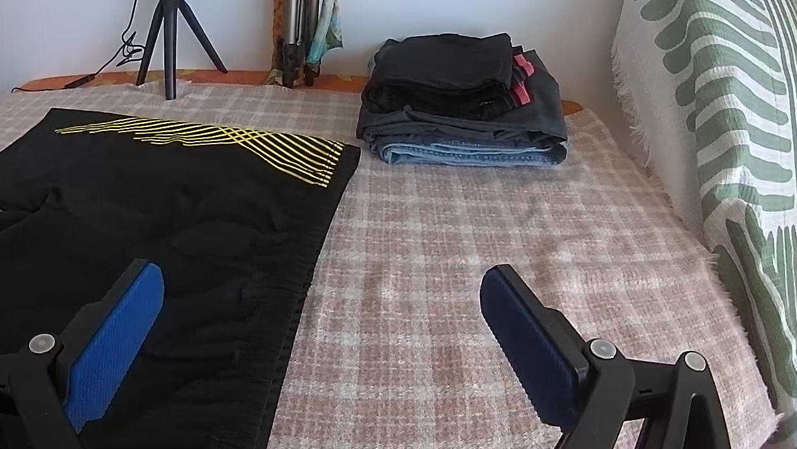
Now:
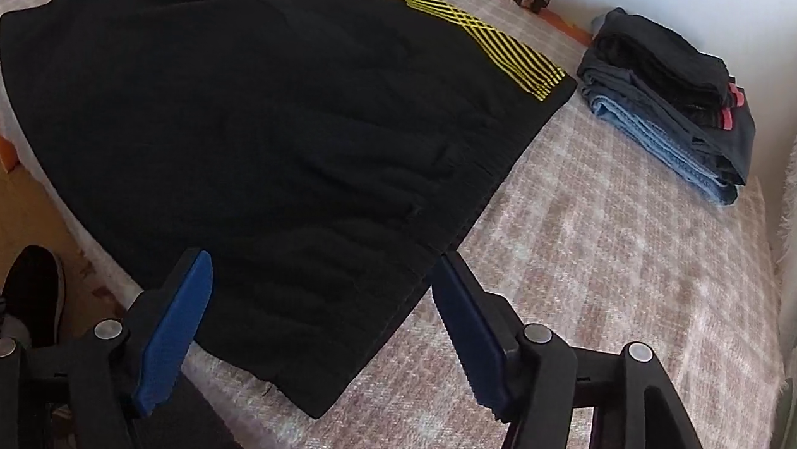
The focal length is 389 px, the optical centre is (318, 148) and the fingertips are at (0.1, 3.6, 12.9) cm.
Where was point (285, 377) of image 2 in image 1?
out of view
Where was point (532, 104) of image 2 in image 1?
[318, 194]
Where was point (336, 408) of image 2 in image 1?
out of view
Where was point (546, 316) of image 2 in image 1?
[396, 382]
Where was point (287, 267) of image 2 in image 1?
[157, 444]
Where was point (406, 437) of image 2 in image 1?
out of view
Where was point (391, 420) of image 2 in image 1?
out of view
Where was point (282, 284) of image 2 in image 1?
out of view
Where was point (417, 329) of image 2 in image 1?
[283, 444]
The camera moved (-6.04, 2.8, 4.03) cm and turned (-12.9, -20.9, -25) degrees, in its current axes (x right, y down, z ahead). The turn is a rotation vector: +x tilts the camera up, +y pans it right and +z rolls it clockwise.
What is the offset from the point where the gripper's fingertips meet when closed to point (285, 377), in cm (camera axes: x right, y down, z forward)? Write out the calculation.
Same point in image 1: out of view, so can't triangulate
Depth by eye ≈ 13.9 cm
Right of the camera ≈ -1.3 cm
Down from the camera ≈ 9.4 cm
Offset = (right, down, depth) - fingertips = (-1.3, 9.4, 13.9) - (0.1, 3.6, 12.9) = (-1.4, 5.8, 1.0) cm
Is that point where the fingertips would close? no
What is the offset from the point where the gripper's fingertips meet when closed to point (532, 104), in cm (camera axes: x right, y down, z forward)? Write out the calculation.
Same point in image 1: (318, 194)
Lens distortion: too large to triangulate
Depth by eye ≈ 29.5 cm
Right of the camera ≈ 18.3 cm
Down from the camera ≈ -3.8 cm
Offset = (right, down, depth) - fingertips = (18.3, -3.8, 29.5) - (0.1, 3.6, 12.9) = (18.2, -7.4, 16.6) cm
Is that point where the fingertips would close? no
